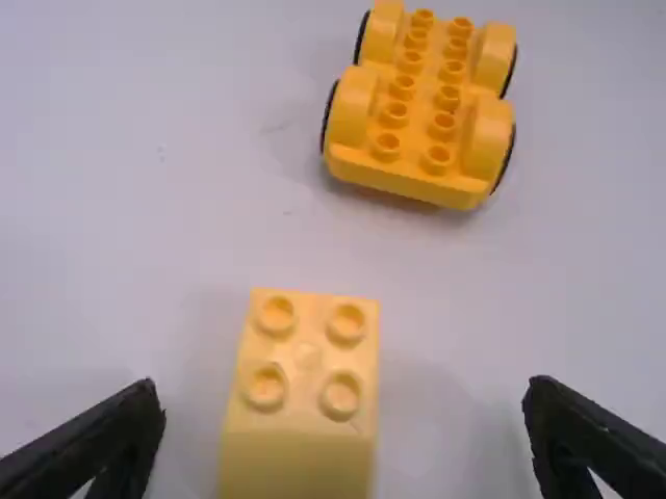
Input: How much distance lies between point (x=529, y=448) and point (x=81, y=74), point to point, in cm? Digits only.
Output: 20.8
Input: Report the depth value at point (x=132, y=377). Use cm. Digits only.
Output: 10.5
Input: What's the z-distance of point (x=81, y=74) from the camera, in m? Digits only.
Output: 0.165
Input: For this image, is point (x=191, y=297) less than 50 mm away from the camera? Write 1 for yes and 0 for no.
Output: 0
